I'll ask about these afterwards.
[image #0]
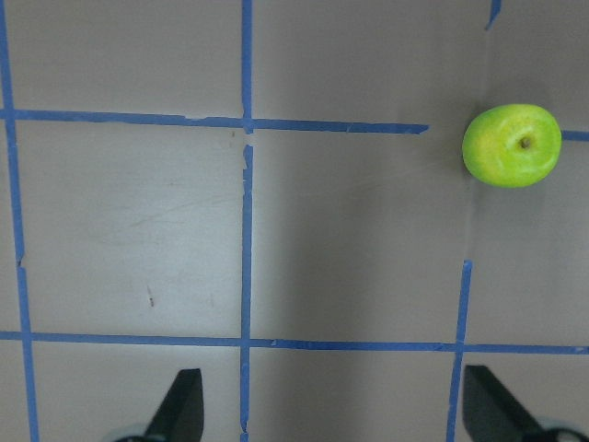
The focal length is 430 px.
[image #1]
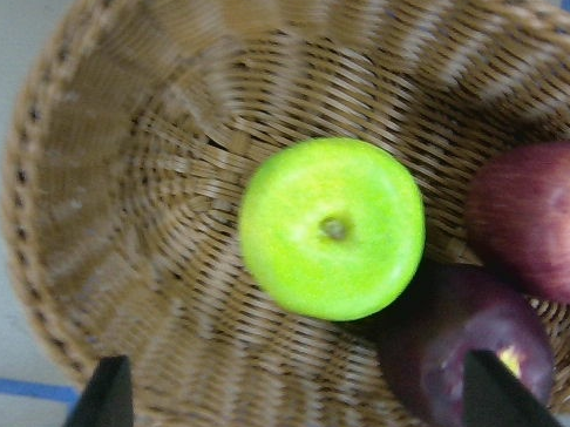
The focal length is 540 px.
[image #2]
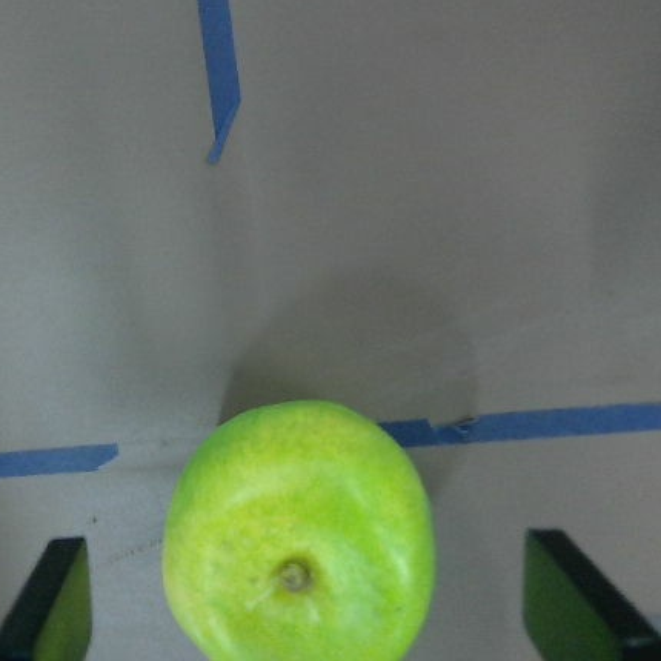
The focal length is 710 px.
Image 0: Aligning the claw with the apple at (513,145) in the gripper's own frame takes 0.182 meters to the right and 0.102 meters up.
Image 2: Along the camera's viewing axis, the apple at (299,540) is 0.190 meters out.
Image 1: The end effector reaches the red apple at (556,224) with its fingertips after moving 0.111 meters to the right, 0.030 meters up and 0.062 meters forward.
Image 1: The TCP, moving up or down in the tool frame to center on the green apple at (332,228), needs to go 0.028 meters up.
